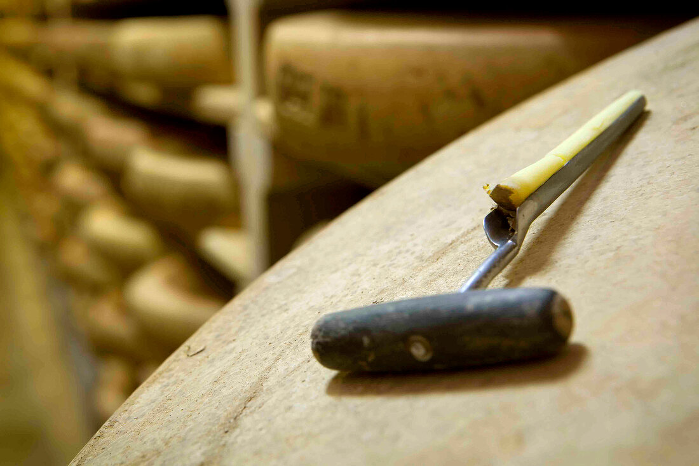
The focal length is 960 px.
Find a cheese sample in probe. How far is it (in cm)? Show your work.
Pixel: (558, 156)
Opposite edges: (497, 203), (638, 91)
Apparent size = √((638 - 497)² + (203 - 91)²) = 180 px
Physical size ≈ 8.0 cm
Distance = focal length × physical size / apparent size = 960 × 8.0 / 180 = 42.7 cm
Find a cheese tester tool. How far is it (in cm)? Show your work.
Pixel: (476, 306)
Opposite edges: (370, 370), (644, 105)
Apparent size = √((644 - 370)² + (370 - 105)²) = 381 px
Physical size ≈ 13.8 cm
Distance = focal length × physical size / apparent size = 960 × 13.8 / 381 = 34.8 cm
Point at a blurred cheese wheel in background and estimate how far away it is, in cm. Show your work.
Pixel: (413, 81)
Opposite edges: (276, 103), (654, 30)
Apparent size = √((654 - 276)² + (103 - 30)²) = 385 px
Physical size ≈ 29.6 cm
Distance = focal length × physical size / apparent size = 960 × 29.6 / 385 = 73.8 cm
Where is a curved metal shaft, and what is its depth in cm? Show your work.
Pixel: (542, 202)
Opposite edges: (459, 290), (642, 96)
Apparent size = √((642 - 459)² + (290 - 96)²) = 267 px
Physical size ≈ 11.4 cm
Distance = focal length × physical size / apparent size = 960 × 11.4 / 267 = 41.0 cm
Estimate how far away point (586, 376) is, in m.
0.326
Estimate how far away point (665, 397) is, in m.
0.314
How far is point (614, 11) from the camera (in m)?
0.684
